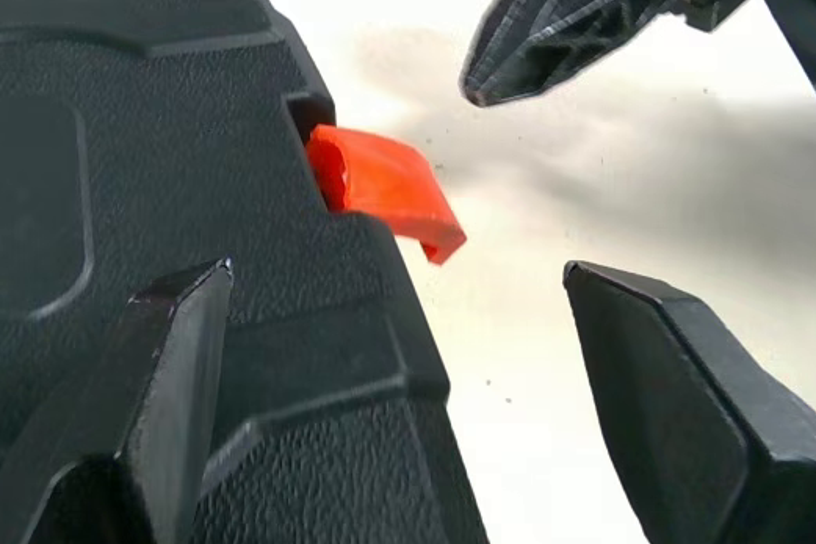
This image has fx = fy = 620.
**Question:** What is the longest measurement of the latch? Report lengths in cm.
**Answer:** 3.8 centimetres.

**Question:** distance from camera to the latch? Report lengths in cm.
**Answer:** 13.1 centimetres.

